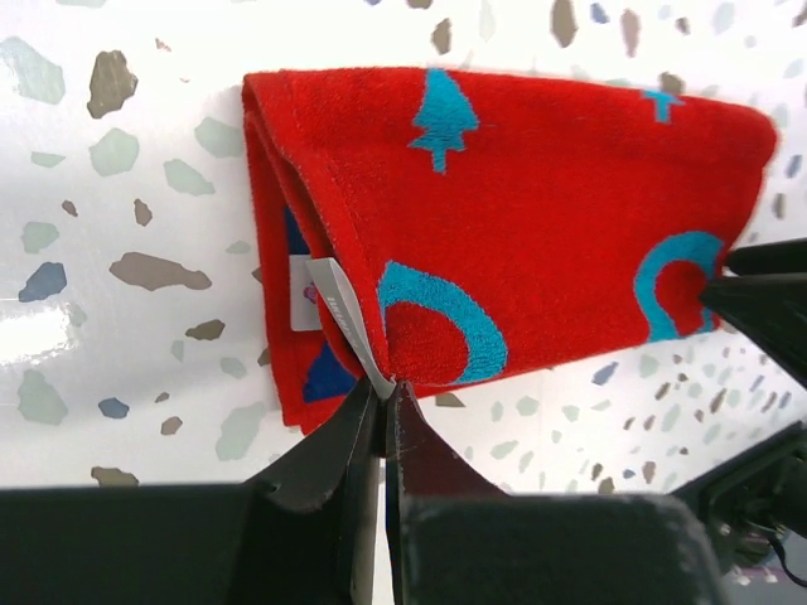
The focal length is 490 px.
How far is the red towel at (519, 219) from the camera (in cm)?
20.8
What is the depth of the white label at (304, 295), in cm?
19.3
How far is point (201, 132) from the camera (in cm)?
16.2
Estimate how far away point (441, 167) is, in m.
0.188
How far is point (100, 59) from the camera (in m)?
0.145
